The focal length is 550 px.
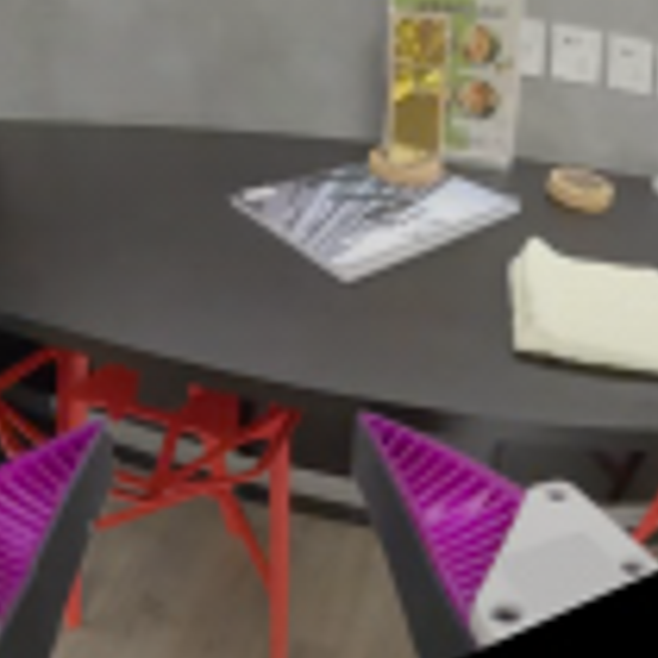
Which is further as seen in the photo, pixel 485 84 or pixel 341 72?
pixel 341 72

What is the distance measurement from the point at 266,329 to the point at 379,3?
60.9cm

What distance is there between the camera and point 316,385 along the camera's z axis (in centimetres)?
41.0

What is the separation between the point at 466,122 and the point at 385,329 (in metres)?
0.48

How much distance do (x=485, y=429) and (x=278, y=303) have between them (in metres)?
0.22

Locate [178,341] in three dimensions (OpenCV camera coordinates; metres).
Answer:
(-0.122, 0.012, 0.440)

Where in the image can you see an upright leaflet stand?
(448,72)

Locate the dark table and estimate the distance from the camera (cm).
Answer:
[115,222], 61.2 cm

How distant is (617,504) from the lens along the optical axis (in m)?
1.22

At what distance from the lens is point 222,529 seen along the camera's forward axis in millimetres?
1390

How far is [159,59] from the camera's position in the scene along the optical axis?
876 millimetres

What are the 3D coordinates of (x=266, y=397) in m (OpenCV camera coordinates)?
(-0.047, 0.054, 0.424)

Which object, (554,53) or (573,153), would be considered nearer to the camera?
(554,53)

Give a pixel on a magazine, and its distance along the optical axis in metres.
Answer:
[372, 209], 0.645 metres

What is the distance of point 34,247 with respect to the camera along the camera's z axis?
551 millimetres

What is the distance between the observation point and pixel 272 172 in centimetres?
76.1

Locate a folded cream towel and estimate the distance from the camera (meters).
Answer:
[654, 310], 0.494 meters

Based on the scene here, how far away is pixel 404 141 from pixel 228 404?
45.0cm

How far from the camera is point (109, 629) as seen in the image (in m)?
1.09

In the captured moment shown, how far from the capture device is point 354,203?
0.66 meters

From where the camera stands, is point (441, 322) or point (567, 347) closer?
point (567, 347)
